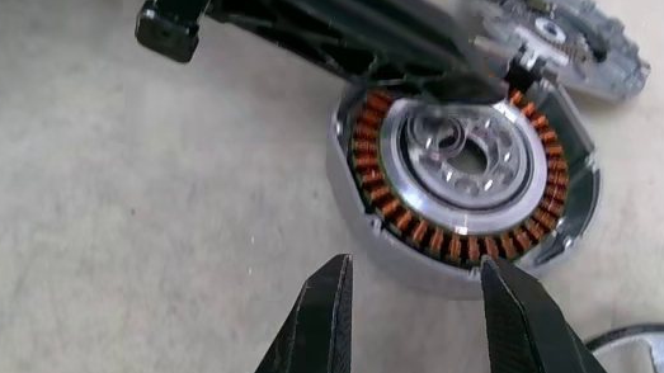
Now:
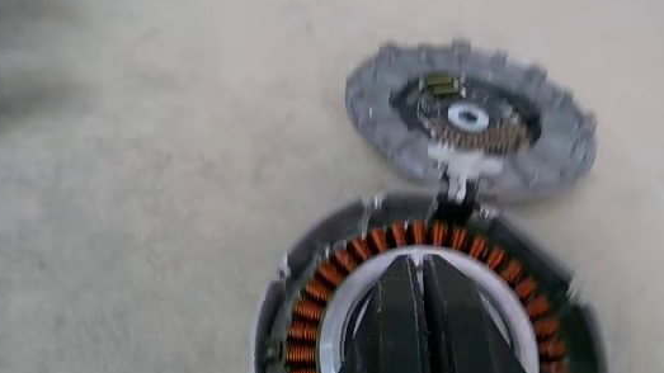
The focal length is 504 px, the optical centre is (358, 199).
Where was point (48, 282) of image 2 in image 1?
[173, 94]
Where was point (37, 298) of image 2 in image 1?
[165, 104]
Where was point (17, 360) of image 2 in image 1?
[150, 145]
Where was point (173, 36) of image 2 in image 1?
out of view
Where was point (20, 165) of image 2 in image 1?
hidden
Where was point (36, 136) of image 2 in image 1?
out of view
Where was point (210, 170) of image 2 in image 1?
hidden
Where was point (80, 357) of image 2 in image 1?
[200, 151]
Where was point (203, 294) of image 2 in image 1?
[297, 124]
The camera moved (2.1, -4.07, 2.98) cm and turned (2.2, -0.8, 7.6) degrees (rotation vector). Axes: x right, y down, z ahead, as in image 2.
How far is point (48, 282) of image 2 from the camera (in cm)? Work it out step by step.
Same point in image 1: (173, 94)
Lens distortion: small
Corrected for the turn = (173, 94) rotated by (-2.2, 0.8, -7.6) degrees = (171, 139)
Disparity in y = 139 - 282 = -143 px
Pixels from centre = 139 - 199 = -60 px
Depth = (focal length × move down - pixels from centre × move ahead) / disparity = (504 × (-4.07) - (-60) × 2.98) / (-143) = (-2051.28 - (-178.8)) / (-143) = -1872.48 / (-143) = 13.1 cm
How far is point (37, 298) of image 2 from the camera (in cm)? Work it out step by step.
Same point in image 1: (165, 104)
Lens distortion: small
Corrected for the turn = (165, 104) rotated by (-2.2, 0.8, -7.6) degrees = (165, 150)
Disparity in y = 150 - 298 = -148 px
Pixels from centre = 150 - 199 = -49 px
Depth = (focal length × move down - pixels from centre × move ahead) / disparity = (504 × (-4.07) - (-49) × 2.98) / (-148) = (-2051.28 - (-146.02)) / (-148) = -1905.26 / (-148) = 12.9 cm
